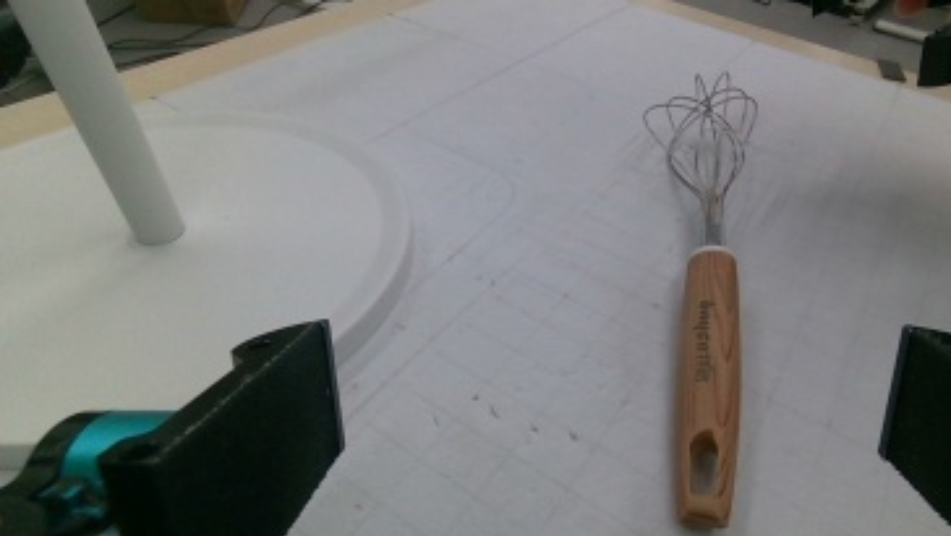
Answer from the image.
In this image, the depth of the light wooden handle is roughly 206 millimeters.
Measured across, the light wooden handle comes to 20 millimeters.
By my estimate, the whisk is 390 millimeters from the camera.
